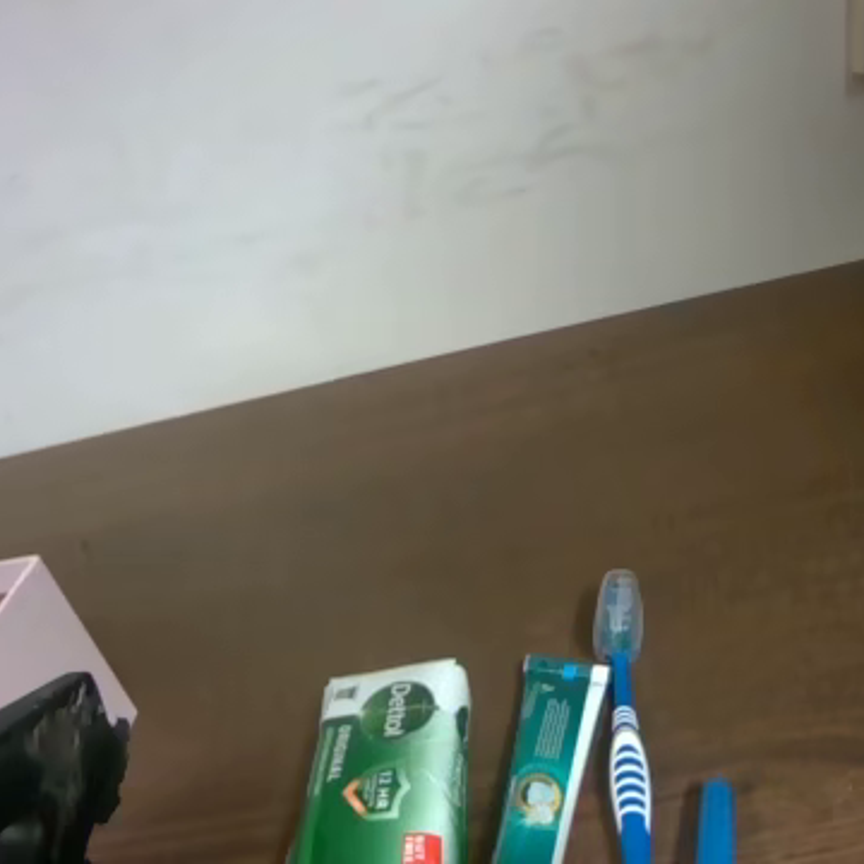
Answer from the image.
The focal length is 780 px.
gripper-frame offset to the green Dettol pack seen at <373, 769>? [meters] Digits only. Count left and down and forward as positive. 0.04, 0.14, 0.12
